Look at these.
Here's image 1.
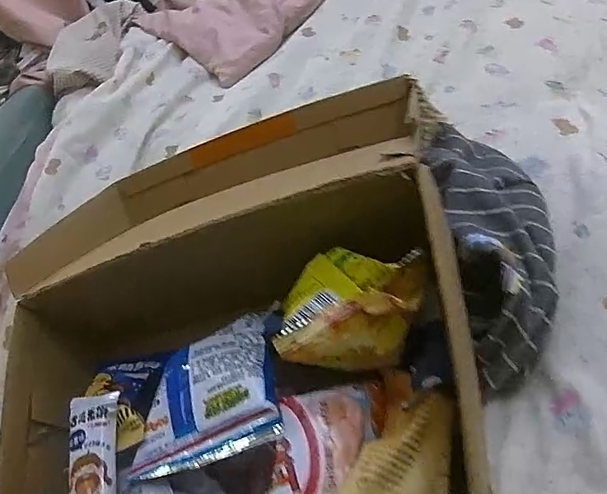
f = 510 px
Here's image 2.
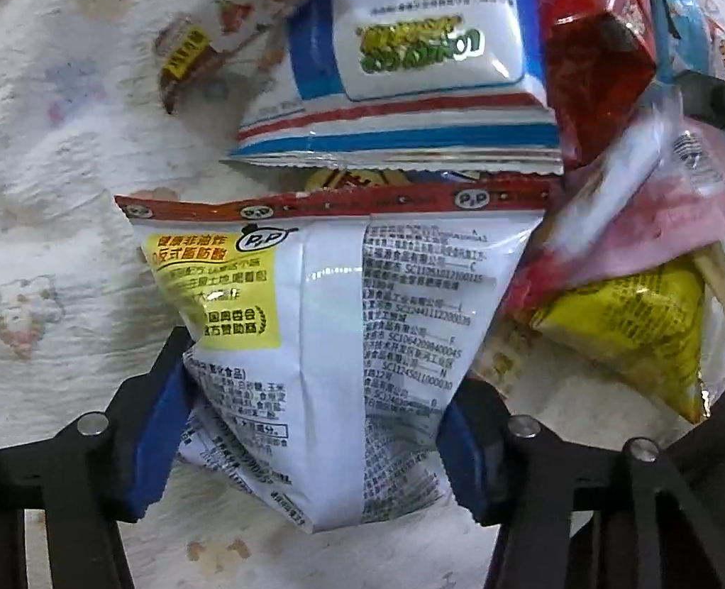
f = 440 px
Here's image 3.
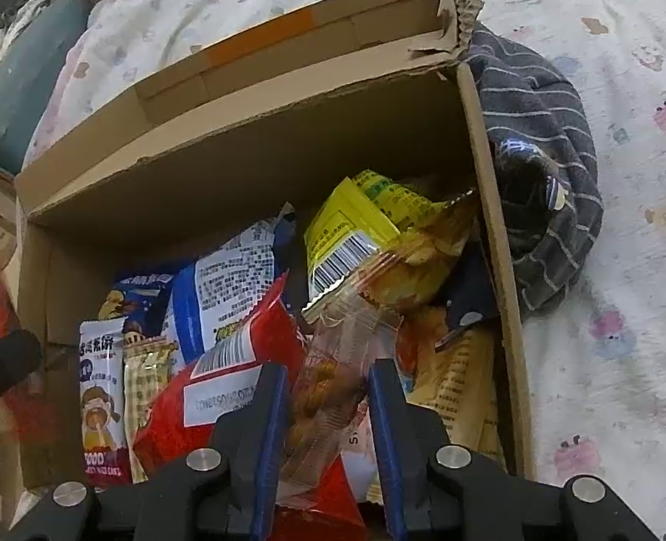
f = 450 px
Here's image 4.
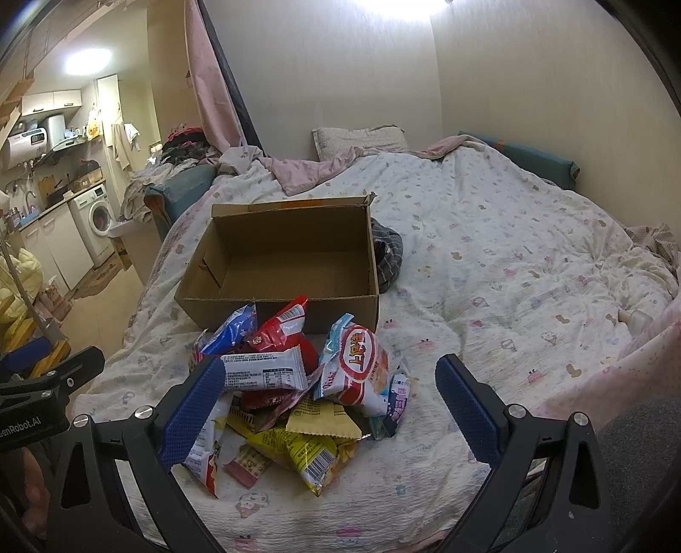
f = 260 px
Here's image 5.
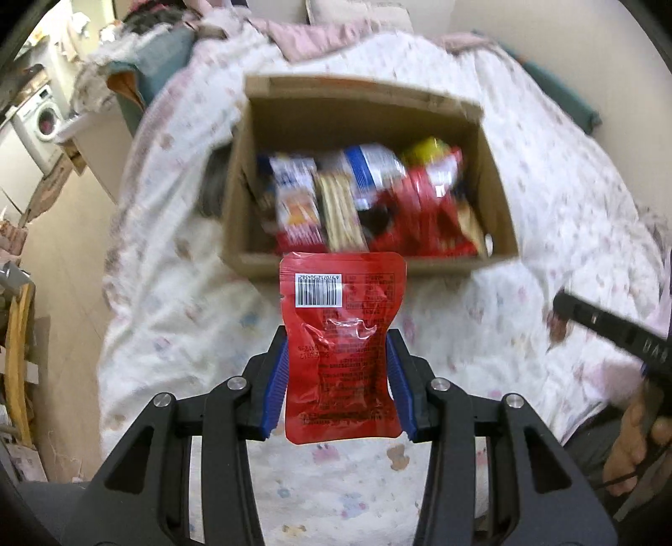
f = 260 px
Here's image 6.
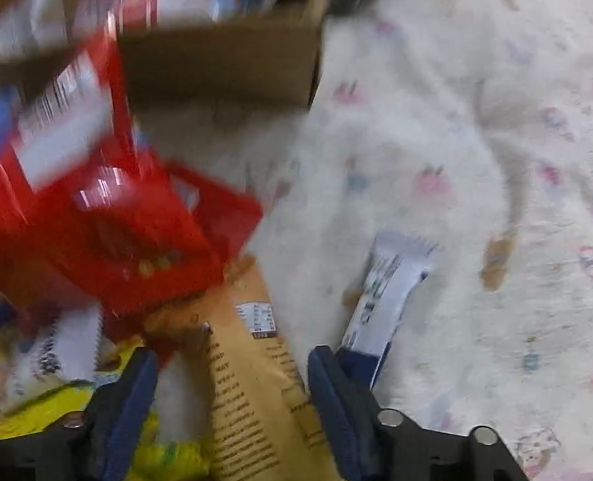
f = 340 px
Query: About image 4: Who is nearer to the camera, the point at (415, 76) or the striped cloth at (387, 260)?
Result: the striped cloth at (387, 260)
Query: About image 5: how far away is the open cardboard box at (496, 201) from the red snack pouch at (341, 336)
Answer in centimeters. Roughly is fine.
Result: 28 cm
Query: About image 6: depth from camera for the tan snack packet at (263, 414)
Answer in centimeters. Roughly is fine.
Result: 11 cm
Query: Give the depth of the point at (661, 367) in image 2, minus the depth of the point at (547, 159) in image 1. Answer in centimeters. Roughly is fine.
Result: -23 cm
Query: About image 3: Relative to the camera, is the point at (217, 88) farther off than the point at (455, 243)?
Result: yep
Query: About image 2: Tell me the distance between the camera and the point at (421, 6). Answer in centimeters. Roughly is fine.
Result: 8 cm
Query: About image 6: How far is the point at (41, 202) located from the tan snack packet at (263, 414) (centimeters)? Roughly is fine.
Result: 11 cm
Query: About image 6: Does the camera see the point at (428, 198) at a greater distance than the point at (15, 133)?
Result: yep
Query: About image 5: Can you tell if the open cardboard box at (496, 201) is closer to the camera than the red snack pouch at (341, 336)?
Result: nope
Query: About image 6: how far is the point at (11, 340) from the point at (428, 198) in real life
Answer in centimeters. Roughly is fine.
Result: 22 cm
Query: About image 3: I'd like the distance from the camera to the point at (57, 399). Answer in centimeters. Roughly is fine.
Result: 25 cm
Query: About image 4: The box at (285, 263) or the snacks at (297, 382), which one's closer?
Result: the snacks
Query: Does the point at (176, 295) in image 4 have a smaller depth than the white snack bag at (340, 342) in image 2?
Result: nope
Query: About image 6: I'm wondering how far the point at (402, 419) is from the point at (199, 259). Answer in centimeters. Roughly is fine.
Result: 10 cm
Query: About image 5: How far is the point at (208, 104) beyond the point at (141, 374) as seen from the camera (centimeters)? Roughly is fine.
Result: 15 cm
